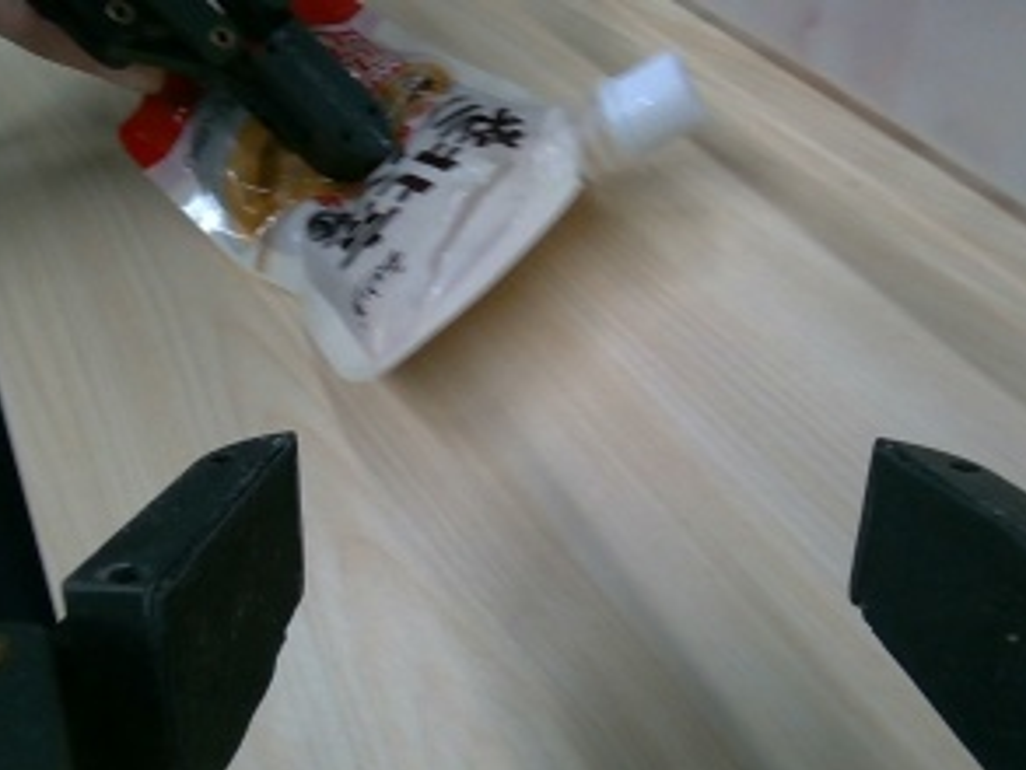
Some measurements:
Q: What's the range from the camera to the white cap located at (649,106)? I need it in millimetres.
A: 165
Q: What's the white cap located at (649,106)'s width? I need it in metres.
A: 0.020
